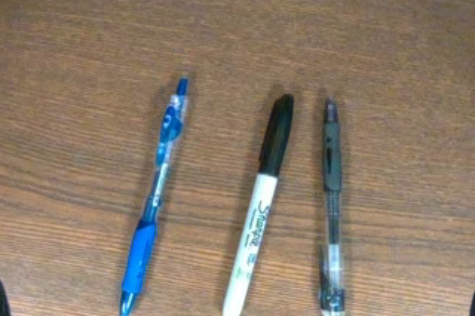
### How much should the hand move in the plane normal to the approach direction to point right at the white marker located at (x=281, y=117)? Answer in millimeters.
20 millimeters to the right, then 50 millimeters down

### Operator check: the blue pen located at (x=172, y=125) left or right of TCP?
left

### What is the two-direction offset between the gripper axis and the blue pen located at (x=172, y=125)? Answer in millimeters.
44 millimeters to the left, then 54 millimeters down

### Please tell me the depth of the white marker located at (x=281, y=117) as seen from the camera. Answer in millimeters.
288 millimeters

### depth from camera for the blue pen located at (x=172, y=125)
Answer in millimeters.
286 millimeters

